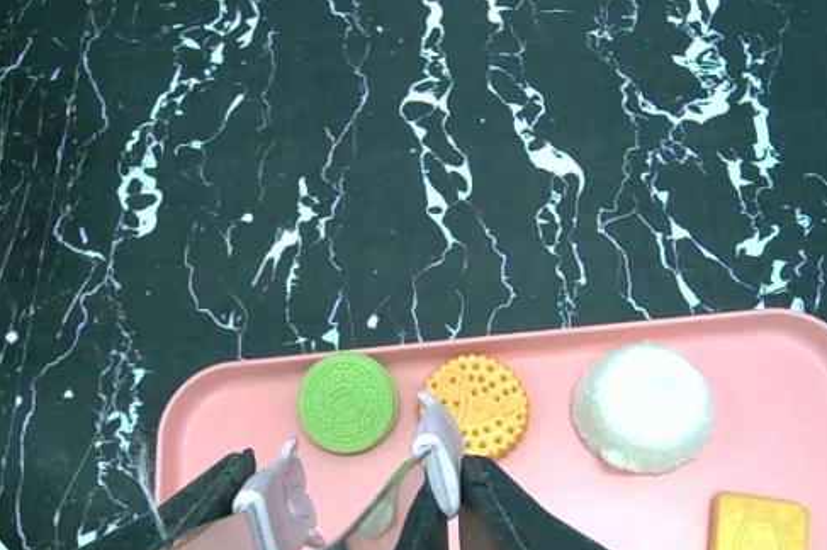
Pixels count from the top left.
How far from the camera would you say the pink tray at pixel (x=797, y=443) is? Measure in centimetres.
approx. 30.7 cm
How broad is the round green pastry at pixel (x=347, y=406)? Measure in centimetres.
approx. 4.5 cm
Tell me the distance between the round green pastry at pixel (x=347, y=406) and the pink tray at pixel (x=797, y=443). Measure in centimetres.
approx. 19.1 cm
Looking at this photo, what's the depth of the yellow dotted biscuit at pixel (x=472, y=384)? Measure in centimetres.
approx. 32.3 cm
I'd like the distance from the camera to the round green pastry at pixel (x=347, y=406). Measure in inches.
approx. 12.8 in
